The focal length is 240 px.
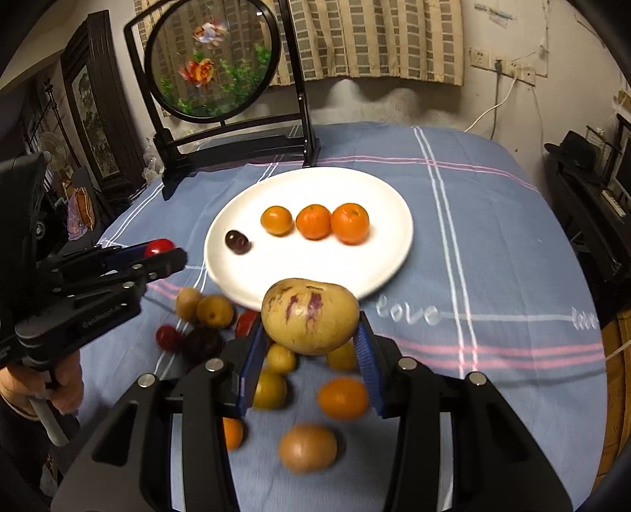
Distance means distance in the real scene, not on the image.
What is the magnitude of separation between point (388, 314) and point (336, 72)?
38.45 inches

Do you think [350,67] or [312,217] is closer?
[312,217]

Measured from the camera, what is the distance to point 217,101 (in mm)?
377

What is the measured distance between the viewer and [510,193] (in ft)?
0.94

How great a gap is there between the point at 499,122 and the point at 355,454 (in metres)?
1.19

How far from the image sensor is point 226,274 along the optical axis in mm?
269

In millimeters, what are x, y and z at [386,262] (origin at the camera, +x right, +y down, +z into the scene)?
(76, 5, 241)

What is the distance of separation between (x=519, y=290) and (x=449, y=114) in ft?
3.06

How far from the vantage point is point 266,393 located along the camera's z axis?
16.2cm

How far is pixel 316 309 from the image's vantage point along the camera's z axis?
93mm

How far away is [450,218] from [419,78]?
0.68 metres

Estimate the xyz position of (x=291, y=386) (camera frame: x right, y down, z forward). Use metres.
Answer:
(-0.019, 0.114, 0.192)

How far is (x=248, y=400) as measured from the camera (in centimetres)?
6.9

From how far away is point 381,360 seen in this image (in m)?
0.08

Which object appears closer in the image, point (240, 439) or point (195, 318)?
point (240, 439)

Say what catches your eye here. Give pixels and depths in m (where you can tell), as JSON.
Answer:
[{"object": "cloth", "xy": [506, 275], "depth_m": 0.209}, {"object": "round goldfish screen", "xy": [213, 59]}, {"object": "white plate", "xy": [378, 268]}]

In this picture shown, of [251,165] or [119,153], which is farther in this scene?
[119,153]

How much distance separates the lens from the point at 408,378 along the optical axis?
0.07 metres
